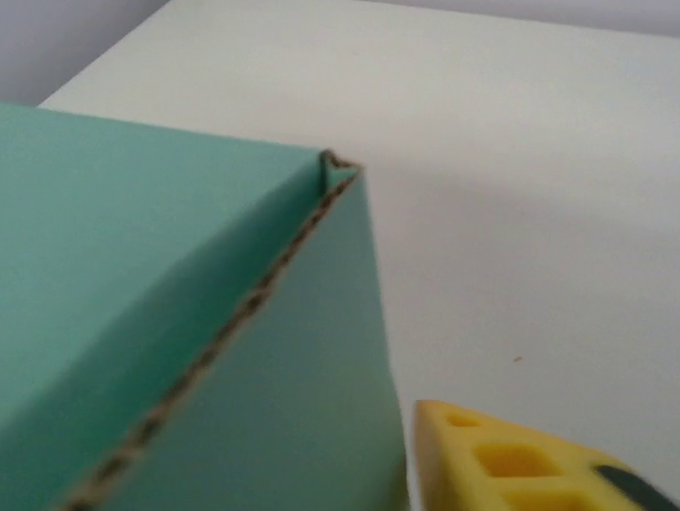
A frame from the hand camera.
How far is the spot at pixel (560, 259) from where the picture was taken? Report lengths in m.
0.255
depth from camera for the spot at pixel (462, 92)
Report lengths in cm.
35.7
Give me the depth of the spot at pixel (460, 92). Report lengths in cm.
35.7
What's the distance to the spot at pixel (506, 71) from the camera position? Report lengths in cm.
36.0
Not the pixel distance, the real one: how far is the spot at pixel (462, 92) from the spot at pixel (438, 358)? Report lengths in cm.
23.0
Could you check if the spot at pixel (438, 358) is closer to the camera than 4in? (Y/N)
N
